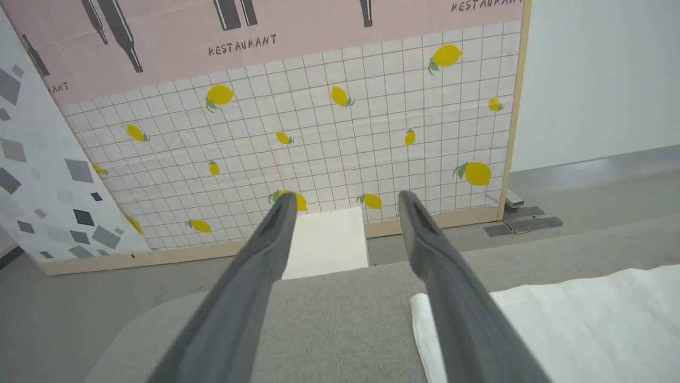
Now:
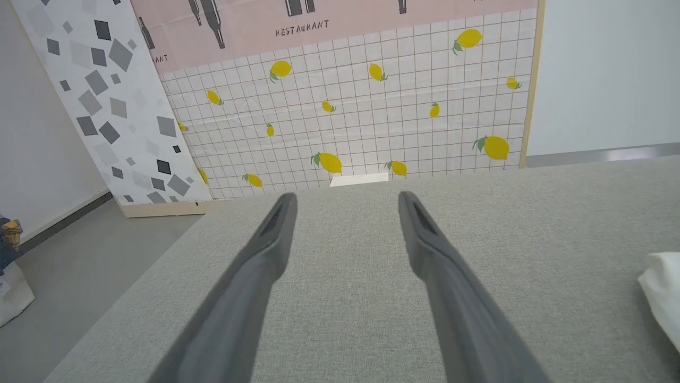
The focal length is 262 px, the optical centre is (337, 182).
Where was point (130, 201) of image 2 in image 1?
[49, 257]
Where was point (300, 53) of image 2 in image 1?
[243, 76]
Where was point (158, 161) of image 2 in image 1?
[76, 212]
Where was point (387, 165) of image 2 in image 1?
[359, 199]
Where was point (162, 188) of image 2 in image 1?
[86, 241]
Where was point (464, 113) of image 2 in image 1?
[443, 139]
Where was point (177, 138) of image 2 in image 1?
[95, 184]
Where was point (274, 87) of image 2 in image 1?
[213, 118]
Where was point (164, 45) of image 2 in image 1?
[61, 70]
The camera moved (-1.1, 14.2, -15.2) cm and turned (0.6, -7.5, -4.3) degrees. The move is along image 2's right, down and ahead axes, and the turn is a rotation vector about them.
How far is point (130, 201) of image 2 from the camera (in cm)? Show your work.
Match in image 1: (49, 257)
Lens distortion: too large to triangulate
Depth ≈ 131.2 cm
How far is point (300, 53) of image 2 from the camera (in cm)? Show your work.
Match in image 1: (243, 76)
Lens distortion: small
With the camera's turn undone = (243, 76) rotated by (-0.6, 7.5, 4.3) degrees = (288, 78)
Shift in y = 78 − 53 = 25 px
Pixels from centre = 78 − 182 = -104 px
Depth = (focal length × move down − pixels from centre × move ahead) ÷ shift = (262 × 14.2 − (-104) × (-15.2)) ÷ 25 = (3720.4 − 1580.8) ÷ 25 = 2139.6 ÷ 25 = 85.6 cm
